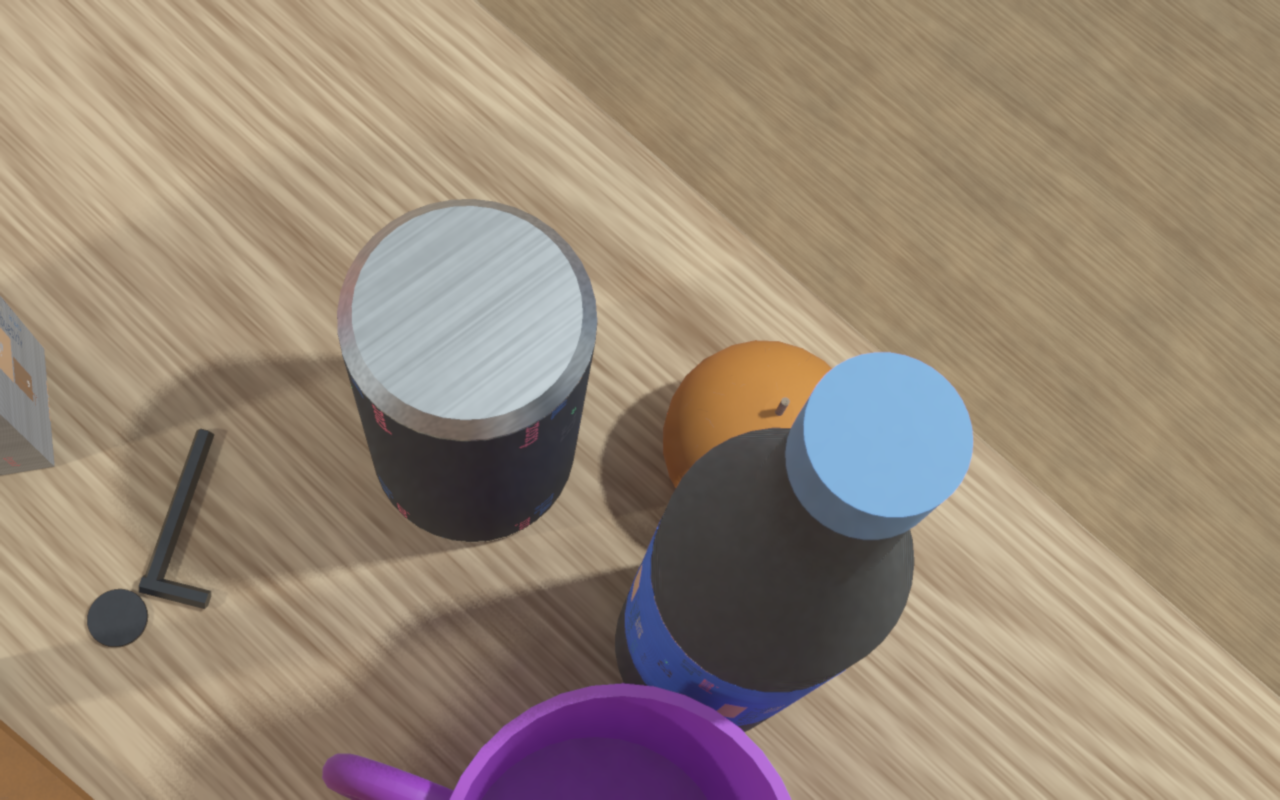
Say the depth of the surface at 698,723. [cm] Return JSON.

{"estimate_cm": 37.4}

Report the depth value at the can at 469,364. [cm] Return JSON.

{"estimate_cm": 36.9}

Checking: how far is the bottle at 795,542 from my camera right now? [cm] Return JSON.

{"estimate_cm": 28.6}

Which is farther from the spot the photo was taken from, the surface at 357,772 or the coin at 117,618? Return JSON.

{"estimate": "coin at 117,618"}

